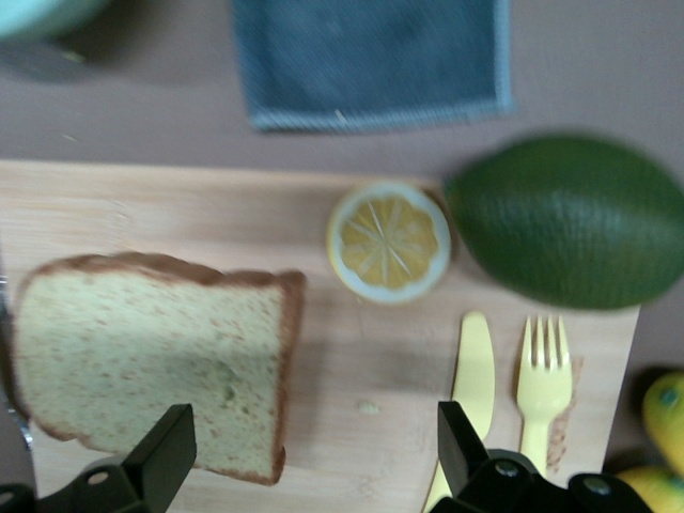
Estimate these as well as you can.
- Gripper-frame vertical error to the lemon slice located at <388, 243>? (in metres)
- The gripper's vertical error to the lemon slice located at <388, 243>, expressed in its own frame, is 0.063 metres up.
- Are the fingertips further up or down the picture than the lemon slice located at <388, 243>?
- The fingertips are further down in the picture.
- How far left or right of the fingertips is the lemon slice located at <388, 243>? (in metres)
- 0.032 metres to the right to line up with the lemon slice located at <388, 243>.
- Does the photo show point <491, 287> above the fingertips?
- Yes.
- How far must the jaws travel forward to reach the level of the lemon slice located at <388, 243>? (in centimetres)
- I'd say 4.1 centimetres.
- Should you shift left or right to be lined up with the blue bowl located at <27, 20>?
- Left, no doubt.
